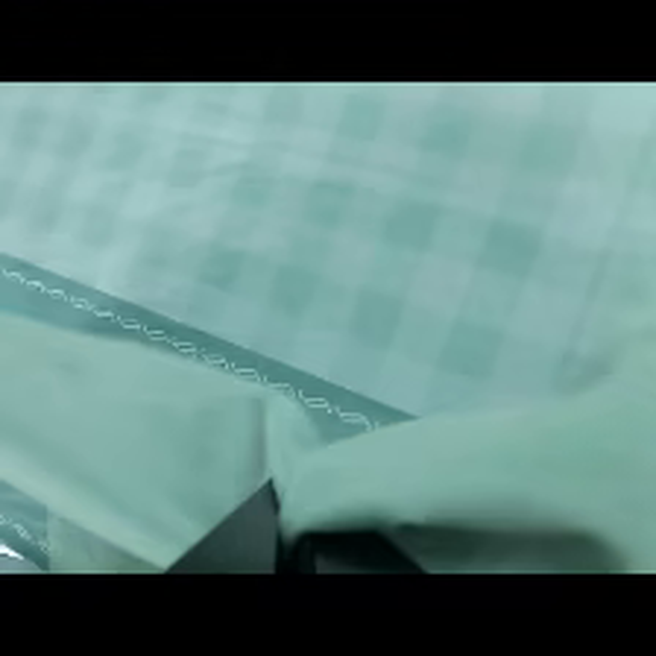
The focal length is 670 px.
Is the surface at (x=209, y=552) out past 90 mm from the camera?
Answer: Yes
